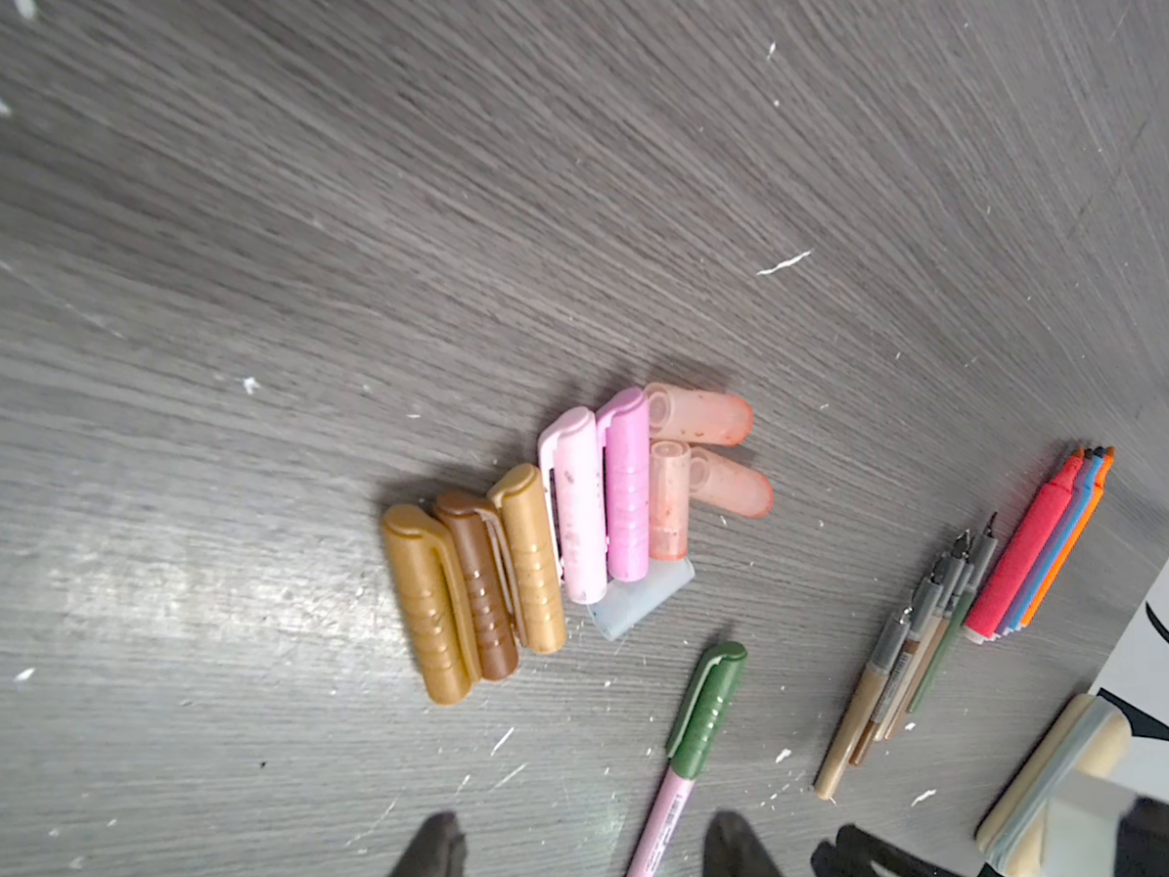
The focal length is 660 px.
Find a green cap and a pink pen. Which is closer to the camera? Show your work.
Green cap: pixel (721, 668), depth ≈ 26.2 cm
Pink pen: pixel (623, 419), depth ≈ 18.6 cm
Compare the depths: 18.6 < 26.2
Closer to the camera: pink pen
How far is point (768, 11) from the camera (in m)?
0.175
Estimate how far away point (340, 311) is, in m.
0.145
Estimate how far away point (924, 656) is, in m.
0.368
